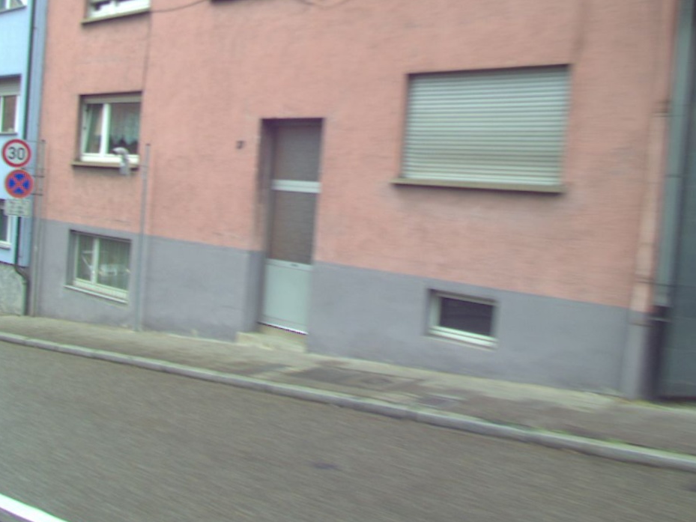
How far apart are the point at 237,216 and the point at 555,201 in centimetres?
505

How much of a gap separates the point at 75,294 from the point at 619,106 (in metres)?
10.6

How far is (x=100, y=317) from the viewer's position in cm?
1379

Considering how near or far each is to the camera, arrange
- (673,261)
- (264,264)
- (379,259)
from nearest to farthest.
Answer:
(673,261), (379,259), (264,264)

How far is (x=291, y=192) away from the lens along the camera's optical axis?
11.7m

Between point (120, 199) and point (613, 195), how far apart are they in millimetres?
8895

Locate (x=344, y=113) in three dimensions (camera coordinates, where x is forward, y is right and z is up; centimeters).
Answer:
(1018, -6, 197)

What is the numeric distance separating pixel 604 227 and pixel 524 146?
1.33m

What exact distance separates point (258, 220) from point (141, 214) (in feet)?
9.55

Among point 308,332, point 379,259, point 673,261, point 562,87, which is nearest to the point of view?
point 673,261

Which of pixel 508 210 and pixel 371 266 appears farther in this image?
pixel 371 266

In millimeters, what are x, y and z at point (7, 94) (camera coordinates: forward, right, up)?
(16484, -7799, 3699)

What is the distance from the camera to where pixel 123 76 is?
13398 millimetres

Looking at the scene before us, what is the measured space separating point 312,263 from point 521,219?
459 cm

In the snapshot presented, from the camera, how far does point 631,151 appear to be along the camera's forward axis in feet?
25.7

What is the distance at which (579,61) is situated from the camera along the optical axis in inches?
321

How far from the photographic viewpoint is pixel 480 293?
8.92 metres

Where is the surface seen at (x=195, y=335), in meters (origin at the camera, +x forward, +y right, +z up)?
(12.13, -2.50, -1.18)

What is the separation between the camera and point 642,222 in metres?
7.81

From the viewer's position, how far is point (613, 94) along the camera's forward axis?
7931 mm

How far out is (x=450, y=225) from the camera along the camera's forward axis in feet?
30.0

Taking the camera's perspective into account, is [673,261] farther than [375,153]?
No

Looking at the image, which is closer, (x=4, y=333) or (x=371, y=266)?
(x=371, y=266)
